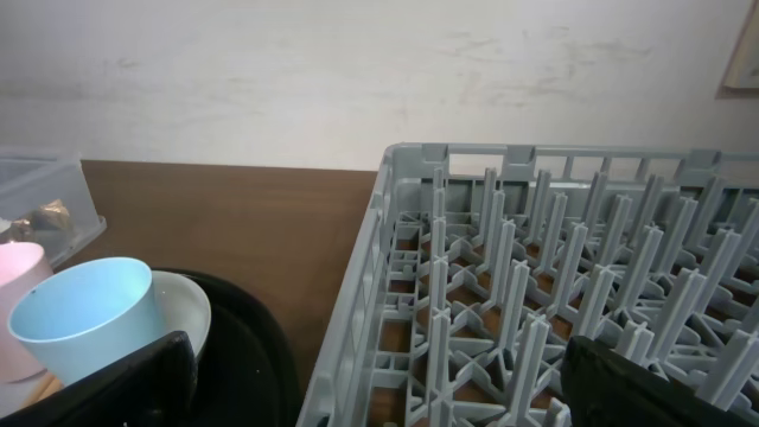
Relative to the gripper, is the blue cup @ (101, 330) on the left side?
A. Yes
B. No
A
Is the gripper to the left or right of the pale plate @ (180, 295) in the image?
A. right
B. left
A
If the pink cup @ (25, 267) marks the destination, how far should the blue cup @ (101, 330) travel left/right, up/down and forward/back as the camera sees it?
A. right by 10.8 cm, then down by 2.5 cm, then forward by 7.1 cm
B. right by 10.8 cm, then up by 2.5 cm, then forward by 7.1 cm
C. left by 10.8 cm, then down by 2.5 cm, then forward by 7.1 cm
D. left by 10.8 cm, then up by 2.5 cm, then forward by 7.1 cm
D
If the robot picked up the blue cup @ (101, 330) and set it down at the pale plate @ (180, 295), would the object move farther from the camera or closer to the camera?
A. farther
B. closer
A
